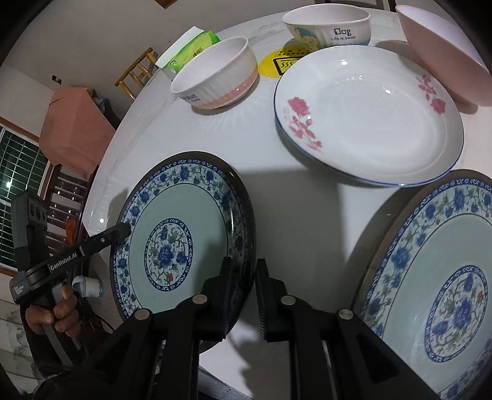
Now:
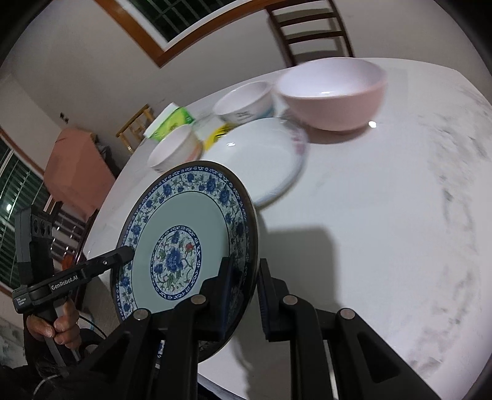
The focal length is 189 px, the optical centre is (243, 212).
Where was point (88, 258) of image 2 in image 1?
[87, 229]
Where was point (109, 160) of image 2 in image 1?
[108, 113]
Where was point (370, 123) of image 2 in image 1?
out of view
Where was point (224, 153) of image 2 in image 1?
[314, 78]
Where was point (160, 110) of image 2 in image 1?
[165, 53]
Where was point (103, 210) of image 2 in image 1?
[102, 167]
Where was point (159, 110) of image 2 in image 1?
[164, 52]
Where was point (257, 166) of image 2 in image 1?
[380, 109]
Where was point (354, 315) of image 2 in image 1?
on the gripper
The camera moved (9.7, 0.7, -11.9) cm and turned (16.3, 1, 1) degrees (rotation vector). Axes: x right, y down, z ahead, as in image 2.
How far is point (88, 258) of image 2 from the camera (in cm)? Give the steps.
Same point in image 1: (87, 229)
Lens distortion: too large to triangulate
Depth by eye ≈ 46.6 cm
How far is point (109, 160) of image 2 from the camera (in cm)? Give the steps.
Same point in image 1: (108, 113)
Lens distortion: too large to triangulate
Depth by eye ≈ 207.5 cm
